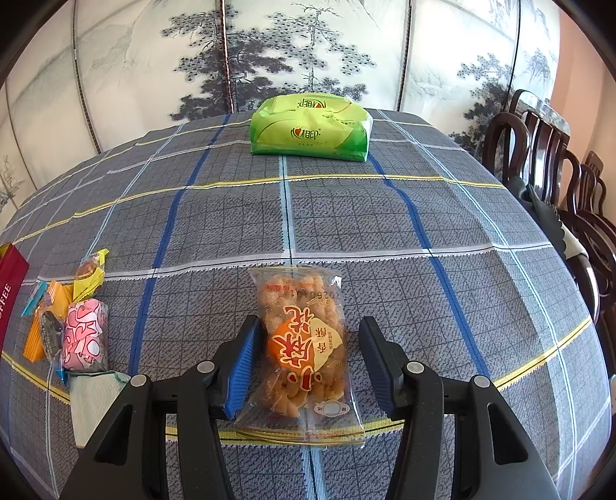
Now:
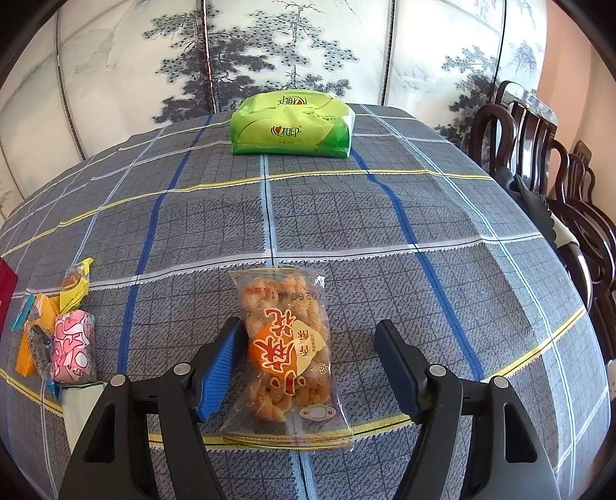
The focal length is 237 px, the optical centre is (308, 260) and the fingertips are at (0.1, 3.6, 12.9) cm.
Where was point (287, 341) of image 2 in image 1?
[305, 337]
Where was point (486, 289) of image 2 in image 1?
[496, 295]
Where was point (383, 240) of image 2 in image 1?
[398, 244]
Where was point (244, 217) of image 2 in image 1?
[263, 216]
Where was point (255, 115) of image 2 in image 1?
[275, 117]
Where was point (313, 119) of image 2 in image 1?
[332, 122]
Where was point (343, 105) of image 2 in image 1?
[362, 110]
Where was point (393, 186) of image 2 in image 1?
[408, 192]
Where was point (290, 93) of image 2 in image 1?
[309, 96]
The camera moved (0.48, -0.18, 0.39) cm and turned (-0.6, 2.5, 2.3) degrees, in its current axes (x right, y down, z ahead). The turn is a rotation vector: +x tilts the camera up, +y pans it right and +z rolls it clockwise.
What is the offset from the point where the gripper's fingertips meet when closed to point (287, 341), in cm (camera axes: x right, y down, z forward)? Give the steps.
Match in image 1: (305, 337)
Lens distortion: too large to triangulate
Depth by eye ≈ 9.9 cm
Right of the camera ≈ -1.0 cm
Down from the camera ≈ 3.5 cm
From the fingertips = (right, down, depth) - fingertips = (-1.0, 3.5, 9.9) - (0.1, 3.6, 12.9) = (-1.1, -0.1, -3.0) cm
Is that point where the fingertips would close? maybe
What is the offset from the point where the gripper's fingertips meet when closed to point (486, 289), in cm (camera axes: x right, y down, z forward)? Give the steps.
Match in image 1: (496, 295)
Lens distortion: too large to triangulate
Depth by eye ≈ 13.8 cm
Right of the camera ≈ 13.1 cm
Down from the camera ≈ 2.1 cm
From the fingertips = (right, down, depth) - fingertips = (13.1, 2.1, 13.8) - (0.1, 3.6, 12.9) = (13.0, -1.5, 0.9) cm
Is that point where the fingertips would close? no
